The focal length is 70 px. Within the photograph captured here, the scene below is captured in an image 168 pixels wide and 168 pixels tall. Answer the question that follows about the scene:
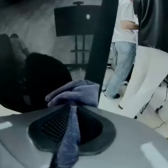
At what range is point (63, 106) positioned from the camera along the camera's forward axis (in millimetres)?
97

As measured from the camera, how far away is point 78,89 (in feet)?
0.348

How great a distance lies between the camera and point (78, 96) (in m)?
0.105

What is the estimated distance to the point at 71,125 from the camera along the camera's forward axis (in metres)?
0.107

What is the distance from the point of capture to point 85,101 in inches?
4.31

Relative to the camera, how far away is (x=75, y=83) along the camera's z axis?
109 mm

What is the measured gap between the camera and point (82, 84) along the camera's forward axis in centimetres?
11.1
